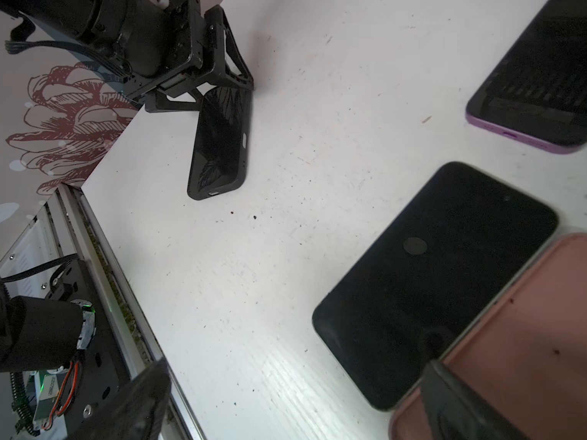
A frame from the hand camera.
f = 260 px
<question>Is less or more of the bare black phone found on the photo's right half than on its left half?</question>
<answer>more</answer>
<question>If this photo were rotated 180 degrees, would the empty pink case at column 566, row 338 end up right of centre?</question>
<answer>no</answer>
